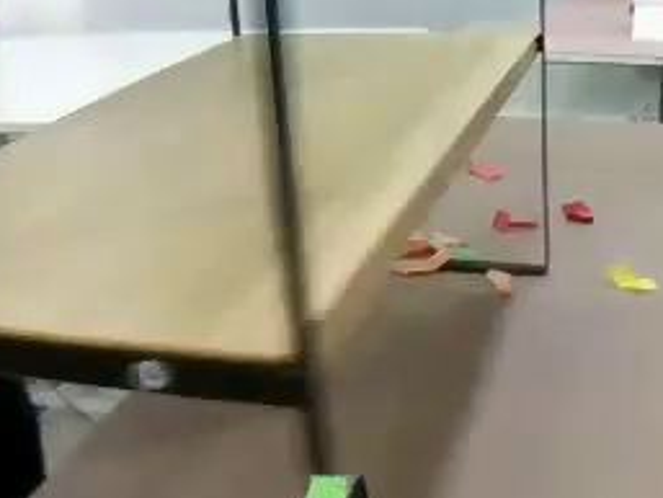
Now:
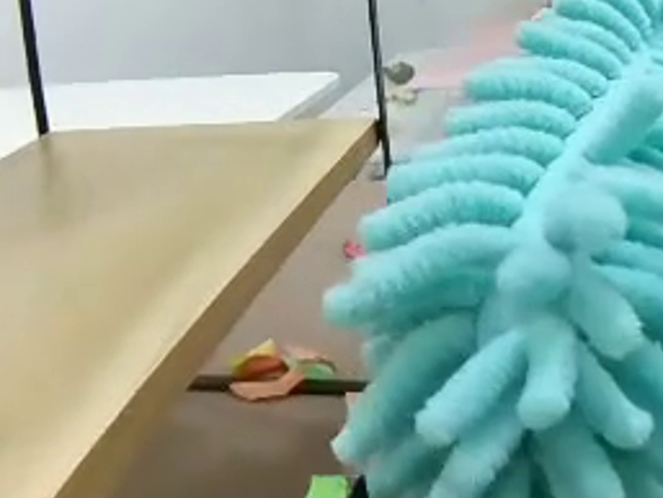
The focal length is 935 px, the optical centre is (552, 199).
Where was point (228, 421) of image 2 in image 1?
[387, 289]
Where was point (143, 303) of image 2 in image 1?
[401, 129]
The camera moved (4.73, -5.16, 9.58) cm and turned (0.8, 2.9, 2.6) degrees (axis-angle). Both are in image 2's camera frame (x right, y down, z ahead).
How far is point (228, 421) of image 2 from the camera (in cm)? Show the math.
Match in image 1: (387, 289)
Lens distortion: too large to triangulate
Depth by eye ≈ 49.3 cm
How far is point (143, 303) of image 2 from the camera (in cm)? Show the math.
Match in image 1: (401, 129)
Lens distortion: too large to triangulate
Depth by eye ≈ 27.0 cm
